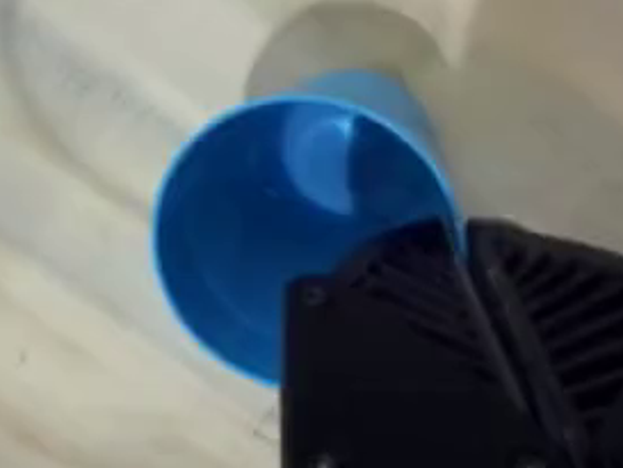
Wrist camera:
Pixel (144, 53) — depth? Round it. 0.30 metres.
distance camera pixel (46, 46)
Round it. 0.31 metres.
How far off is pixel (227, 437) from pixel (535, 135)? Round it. 0.18 metres.
